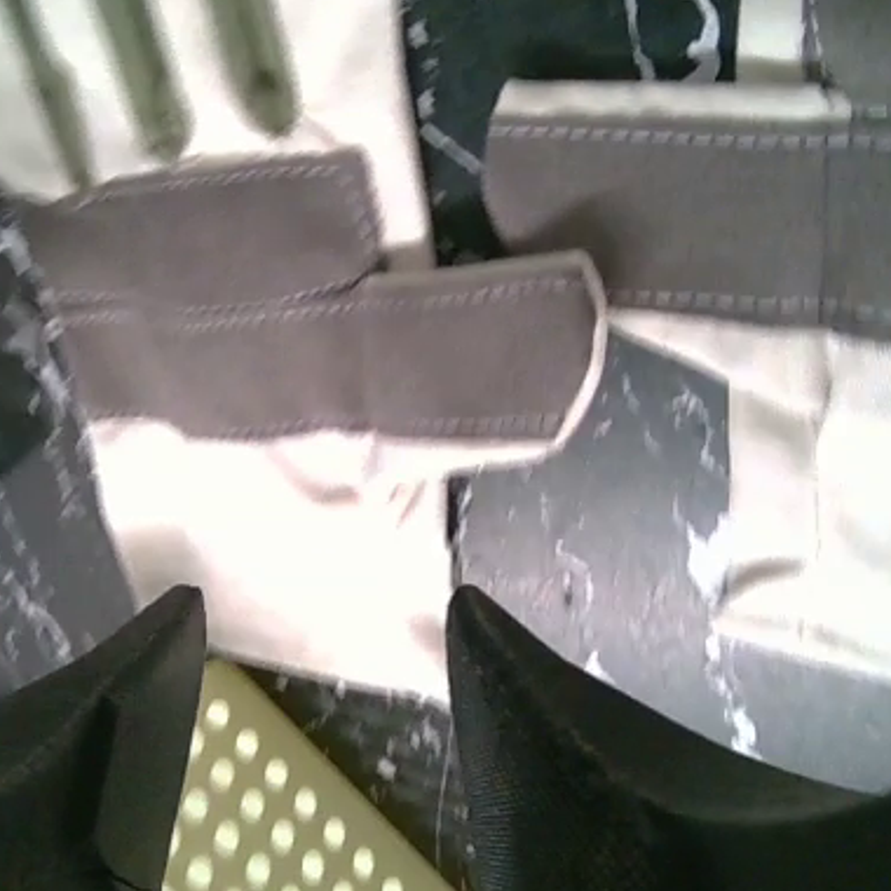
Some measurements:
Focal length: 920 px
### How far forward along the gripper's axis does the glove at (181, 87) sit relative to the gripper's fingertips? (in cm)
13.7 centimetres

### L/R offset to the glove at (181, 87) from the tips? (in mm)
Left 37 millimetres

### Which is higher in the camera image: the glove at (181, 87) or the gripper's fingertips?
The glove at (181, 87)

